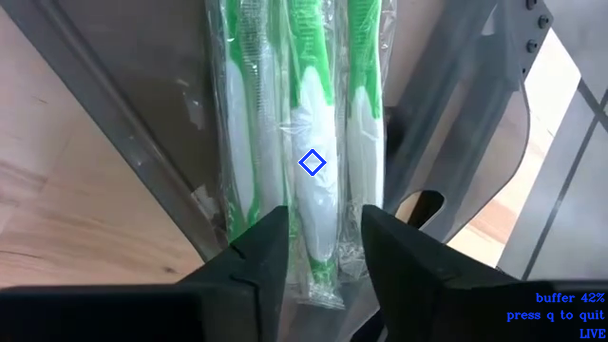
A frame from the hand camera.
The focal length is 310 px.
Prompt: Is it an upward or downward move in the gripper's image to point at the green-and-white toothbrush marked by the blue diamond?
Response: up

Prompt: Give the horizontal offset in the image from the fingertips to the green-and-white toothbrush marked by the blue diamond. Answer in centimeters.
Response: 0.8 to the left

